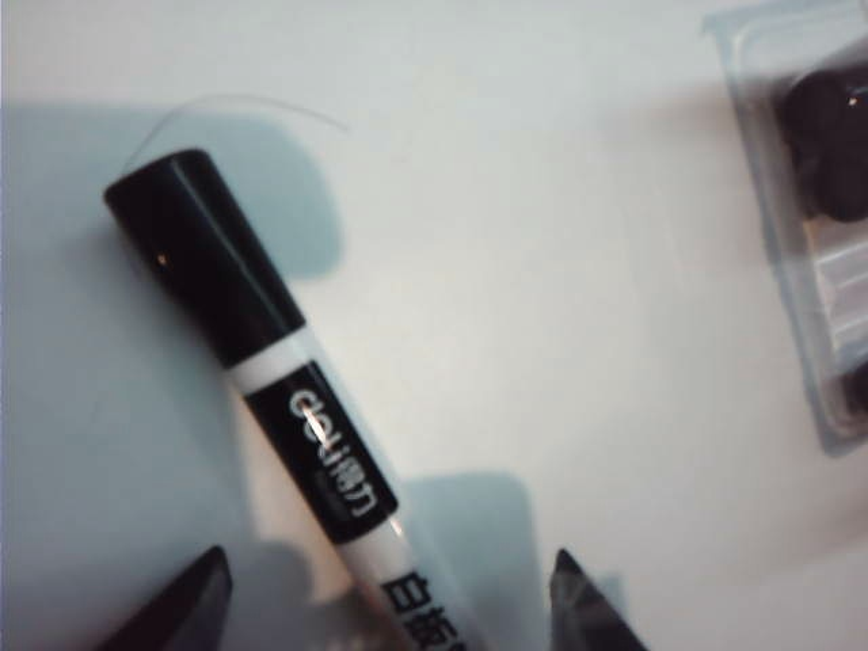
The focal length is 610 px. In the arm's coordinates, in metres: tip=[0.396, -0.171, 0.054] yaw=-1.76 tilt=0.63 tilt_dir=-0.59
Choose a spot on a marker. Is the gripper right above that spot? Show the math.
Marker: at (176, 209)
Where the gripper would land: (380, 565)
Offset right in the image ≈ -0.033 m
Offset up in the image ≈ 0.054 m
Image right, in the arm's axes = (cos(yaw), sin(yaw)) = (cos(-1.76), sin(-1.76)) = (-0.188, -0.982)
Image up, in the arm's axes = (-sin(yaw), cos(yaw)) = (0.982, -0.188)
Move = offset right * image right + offset up * image up = -0.033 * (-0.188, -0.982) + 0.054 * (0.982, -0.188) = (0.059, 0.022) m
New position = tip + move = (0.396, -0.171) + (0.059, 0.022) = (0.455, -0.149) m
Distance to move = sqrt(0.059^2 + 0.022^2) = 0.063 m
Lined up (within 0.02 m)? 0.063 >= 0.02, so no
